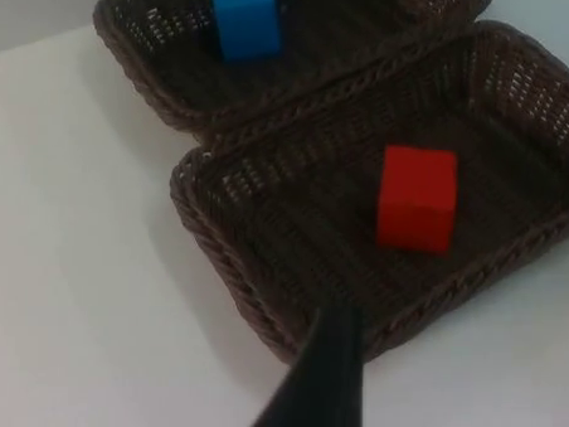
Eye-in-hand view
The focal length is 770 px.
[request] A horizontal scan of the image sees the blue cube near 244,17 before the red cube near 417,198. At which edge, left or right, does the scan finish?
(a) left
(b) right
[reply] (b)
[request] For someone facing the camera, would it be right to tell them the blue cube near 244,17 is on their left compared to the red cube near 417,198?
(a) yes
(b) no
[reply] (b)
